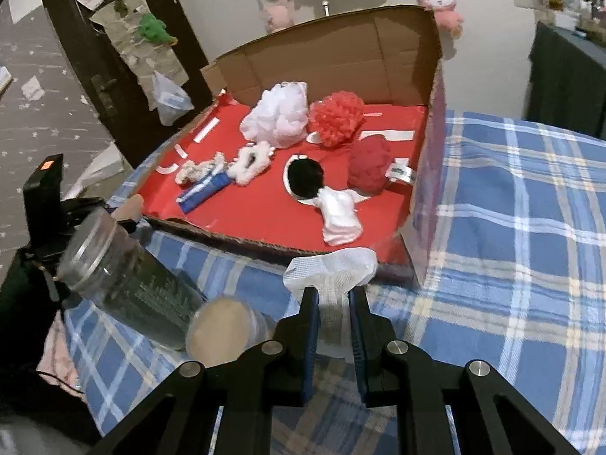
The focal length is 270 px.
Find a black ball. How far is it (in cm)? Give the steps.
Pixel: (306, 174)
Opposite edges: (305, 158), (305, 198)
Size in pixels = 198 - 158 = 40 px
Physical size: about 3.8 cm
Depth = focal length * physical size / size in pixels = 270 * 3.8 / 40 = 25.6 cm
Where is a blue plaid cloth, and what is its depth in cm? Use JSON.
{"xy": [554, 280], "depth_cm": 13.5}
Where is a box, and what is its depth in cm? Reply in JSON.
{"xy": [383, 54], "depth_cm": 27.8}
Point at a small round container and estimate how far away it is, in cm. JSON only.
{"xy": [224, 327], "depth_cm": 10.4}
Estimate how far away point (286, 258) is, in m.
0.214
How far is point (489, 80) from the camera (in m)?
0.918
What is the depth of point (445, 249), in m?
0.182
